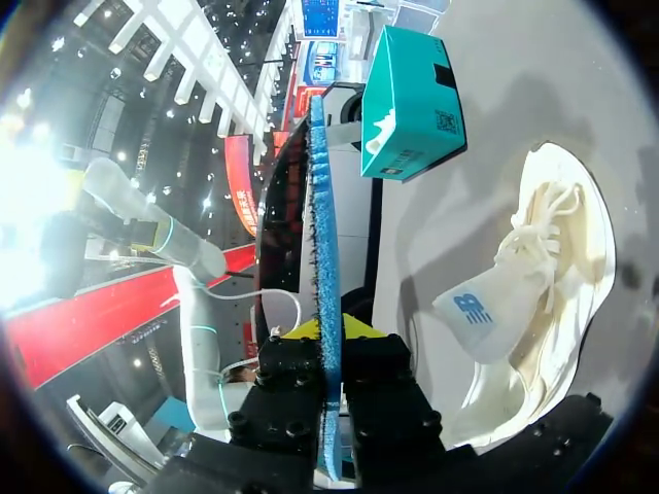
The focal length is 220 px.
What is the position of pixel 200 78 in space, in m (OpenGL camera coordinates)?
(-3.626, 4.286, -3.907)

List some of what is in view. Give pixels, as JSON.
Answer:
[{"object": "cream mesh shoe", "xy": [535, 308]}, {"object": "thin black insole", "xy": [324, 205]}]

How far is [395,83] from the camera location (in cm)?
30.2

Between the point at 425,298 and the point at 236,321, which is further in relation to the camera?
the point at 236,321

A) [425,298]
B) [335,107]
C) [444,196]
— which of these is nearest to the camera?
[444,196]

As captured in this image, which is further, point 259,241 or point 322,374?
point 259,241

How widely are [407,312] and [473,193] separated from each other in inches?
15.24

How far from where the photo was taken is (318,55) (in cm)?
539.0

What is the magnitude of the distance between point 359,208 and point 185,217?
462.5 centimetres

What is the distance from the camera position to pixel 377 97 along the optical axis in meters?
0.604

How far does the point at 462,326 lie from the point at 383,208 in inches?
33.33

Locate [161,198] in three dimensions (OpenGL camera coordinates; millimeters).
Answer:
(-4074, 909, -3908)

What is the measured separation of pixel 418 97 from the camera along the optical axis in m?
0.305

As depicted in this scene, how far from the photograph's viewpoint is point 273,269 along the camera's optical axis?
2.680m

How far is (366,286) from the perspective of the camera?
260.1 cm

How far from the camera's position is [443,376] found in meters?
0.321

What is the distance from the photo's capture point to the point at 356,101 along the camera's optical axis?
2543mm

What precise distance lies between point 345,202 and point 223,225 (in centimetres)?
473.1
